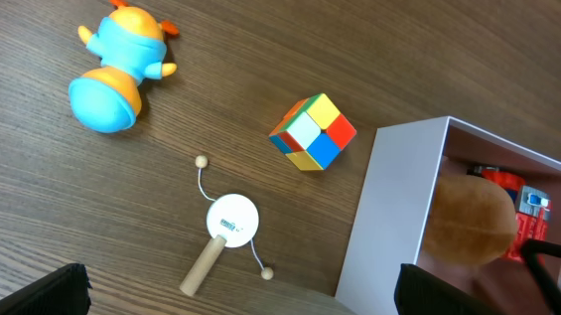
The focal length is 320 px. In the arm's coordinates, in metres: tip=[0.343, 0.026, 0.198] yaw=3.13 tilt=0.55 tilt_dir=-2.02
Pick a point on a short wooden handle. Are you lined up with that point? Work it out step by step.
Short wooden handle: at (209, 255)
Where the gripper would land: (185, 208)
Error right in the image ≈ 0.021 m
Error up in the image ≈ -0.042 m
Image right, in the arm's axes = (cos(yaw), sin(yaw)) = (cos(3.13), sin(3.13)) = (-1.000, 0.012)
Image up, in the arm's axes = (-sin(yaw), cos(yaw)) = (-0.012, -1.000)
Move = error right · image right + error up · image up = 0.021 · (-1.000, 0.012) + (-0.042) · (-0.012, -1.000) = (-0.020, 0.042) m
Target = tip + move = (0.343, 0.026) + (-0.020, 0.042) = (0.323, 0.068) m
Length of the move = √((-0.020)² + 0.042²) = 0.047 m
Lined up (within 0.02 m)? 0.047 ≥ 0.02, so no
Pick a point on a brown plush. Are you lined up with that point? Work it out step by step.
Brown plush: at (472, 225)
Where the gripper would land: (185, 208)
Error right in the image ≈ 0.254 m
Error up in the image ≈ -0.013 m
Image right, in the arm's axes = (cos(yaw), sin(yaw)) = (cos(3.13), sin(3.13)) = (-1.000, 0.012)
Image up, in the arm's axes = (-sin(yaw), cos(yaw)) = (-0.012, -1.000)
Move = error right · image right + error up · image up = 0.254 · (-1.000, 0.012) + (-0.013) · (-0.012, -1.000) = (-0.254, 0.016) m
Target = tip + move = (0.343, 0.026) + (-0.254, 0.016) = (0.089, 0.042) m
Length of the move = √((-0.254)² + 0.016²) = 0.255 m
Lined up (within 0.02 m)? 0.255 ≥ 0.02, so no
